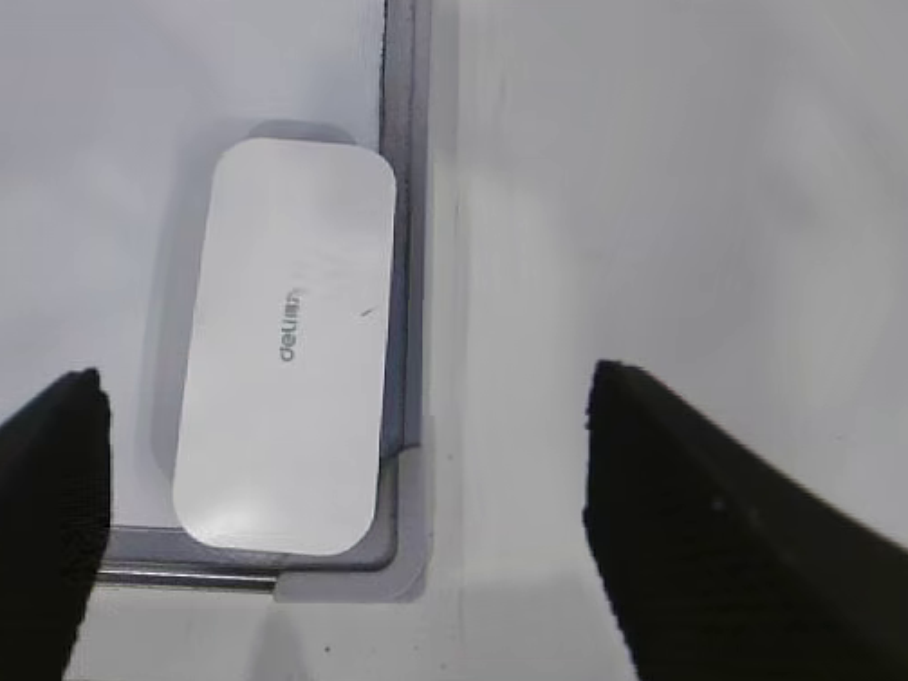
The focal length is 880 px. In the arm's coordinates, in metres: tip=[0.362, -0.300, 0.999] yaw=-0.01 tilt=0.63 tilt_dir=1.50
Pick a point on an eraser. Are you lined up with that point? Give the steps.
Eraser: at (284, 344)
Where the gripper would land, going straight down: (315, 423)
Gap right in the image: about -0.009 m
Gap up in the image: about 0.024 m
Image right, in the arm's axes = (cos(yaw), sin(yaw)) = (cos(-0.01), sin(-0.01)) = (1.000, -0.010)
Image up, in the arm's axes = (-sin(yaw), cos(yaw)) = (0.010, 1.000)
Move = gap right * image right + gap up * image up = -0.009 * (1.000, -0.010) + 0.024 * (0.010, 1.000) = (-0.009, 0.024) m
Goal = tip + move = (0.362, -0.300) + (-0.009, 0.024) = (0.353, -0.276) m
Length of the move = sqrt((-0.009)^2 + 0.024^2) = 0.026 m
Lined up (within 0.02 m)? 0.026 >= 0.02, so no
